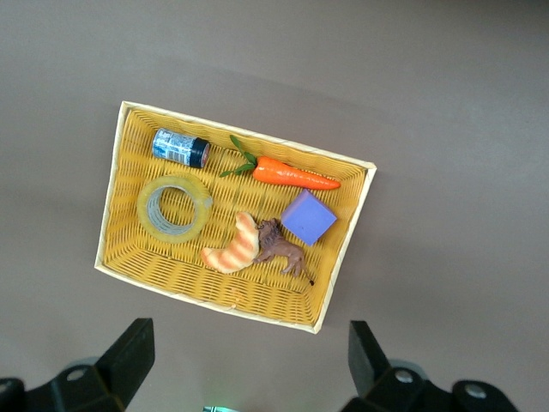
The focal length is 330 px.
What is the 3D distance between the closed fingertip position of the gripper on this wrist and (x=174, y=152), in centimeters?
40.3

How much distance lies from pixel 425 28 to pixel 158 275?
0.579m

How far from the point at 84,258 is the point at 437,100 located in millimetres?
672

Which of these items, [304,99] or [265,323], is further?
[265,323]

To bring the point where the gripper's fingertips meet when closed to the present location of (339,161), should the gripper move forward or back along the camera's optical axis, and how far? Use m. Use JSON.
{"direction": "forward", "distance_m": 0.320}

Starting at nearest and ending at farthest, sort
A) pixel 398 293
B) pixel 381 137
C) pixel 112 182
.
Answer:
pixel 112 182
pixel 381 137
pixel 398 293

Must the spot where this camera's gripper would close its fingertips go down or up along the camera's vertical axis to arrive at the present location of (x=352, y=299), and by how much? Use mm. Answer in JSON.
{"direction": "down", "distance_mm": 108}

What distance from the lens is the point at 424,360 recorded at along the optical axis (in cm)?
61.7

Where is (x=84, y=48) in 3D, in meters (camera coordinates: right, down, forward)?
(-0.313, -0.258, 0.535)

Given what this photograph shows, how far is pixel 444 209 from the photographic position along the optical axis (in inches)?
22.19

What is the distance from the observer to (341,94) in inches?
21.05

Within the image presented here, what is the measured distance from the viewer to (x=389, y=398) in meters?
0.094

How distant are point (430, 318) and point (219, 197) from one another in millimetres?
438

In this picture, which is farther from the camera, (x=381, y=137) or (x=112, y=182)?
(x=381, y=137)

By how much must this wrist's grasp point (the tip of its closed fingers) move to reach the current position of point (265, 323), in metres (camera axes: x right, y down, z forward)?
(-0.010, 0.154, 0.450)

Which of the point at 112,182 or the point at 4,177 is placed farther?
the point at 4,177

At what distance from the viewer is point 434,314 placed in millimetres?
599

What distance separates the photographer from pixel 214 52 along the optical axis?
53.0 centimetres

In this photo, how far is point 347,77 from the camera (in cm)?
53.0

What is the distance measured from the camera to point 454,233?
57.1 centimetres

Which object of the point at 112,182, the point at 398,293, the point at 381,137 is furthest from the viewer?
the point at 398,293

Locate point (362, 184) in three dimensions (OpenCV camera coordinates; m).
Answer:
(0.129, -0.034, 0.501)

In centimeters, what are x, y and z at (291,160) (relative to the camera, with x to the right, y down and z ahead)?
(2.3, -7.5, 53.5)

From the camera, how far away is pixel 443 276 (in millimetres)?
586

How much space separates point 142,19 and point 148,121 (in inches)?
6.43

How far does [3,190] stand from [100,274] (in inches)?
8.80

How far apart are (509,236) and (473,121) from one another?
20.9cm
